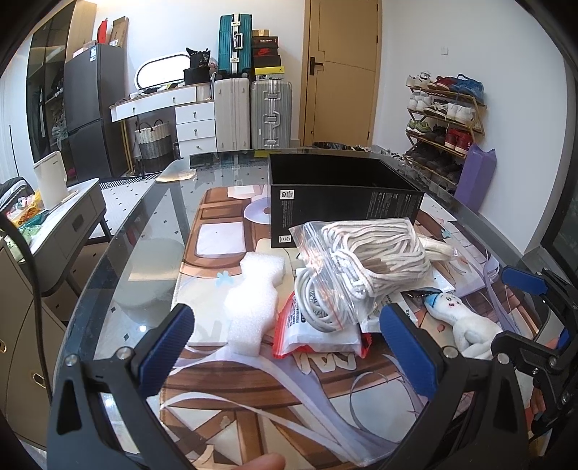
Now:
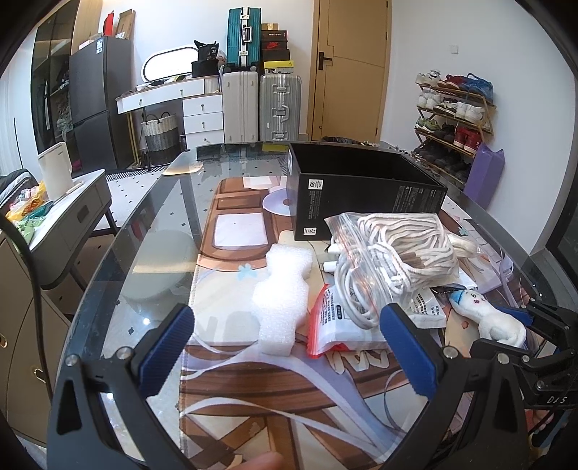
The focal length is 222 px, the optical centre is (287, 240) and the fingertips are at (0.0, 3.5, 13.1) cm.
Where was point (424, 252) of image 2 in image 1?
[391, 258]
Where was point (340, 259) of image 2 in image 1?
[306, 266]
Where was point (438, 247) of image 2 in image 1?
[409, 251]
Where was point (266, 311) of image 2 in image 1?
[237, 315]
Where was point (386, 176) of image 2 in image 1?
[360, 183]
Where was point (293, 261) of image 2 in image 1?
[265, 269]
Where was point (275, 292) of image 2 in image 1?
[245, 297]
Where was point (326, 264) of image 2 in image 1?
[298, 271]
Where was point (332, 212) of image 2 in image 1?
[302, 220]
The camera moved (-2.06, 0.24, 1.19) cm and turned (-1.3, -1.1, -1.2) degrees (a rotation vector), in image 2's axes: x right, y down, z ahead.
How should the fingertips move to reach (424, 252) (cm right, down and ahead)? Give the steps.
In image 1: (391, 258)
Lens distortion: too large to triangulate
Depth ~ 14.3 cm
Right of the camera ~ 10.2 cm
Down from the camera ~ 0.9 cm
From the fingertips = (right, down, depth) - fingertips = (10.2, 0.9, 14.3) - (0.0, 3.5, 13.1) = (10.2, -2.6, 1.2) cm
If I closed now, would that point be between the fingertips? no
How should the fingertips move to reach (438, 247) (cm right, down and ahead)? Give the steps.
In image 1: (409, 251)
Lens distortion: too large to triangulate
Depth ~ 15.0 cm
Right of the camera ~ 12.2 cm
Down from the camera ~ 0.6 cm
From the fingertips = (right, down, depth) - fingertips = (12.2, 0.6, 15.0) - (0.0, 3.5, 13.1) = (12.2, -2.9, 1.9) cm
If I closed now, would that point be between the fingertips? no
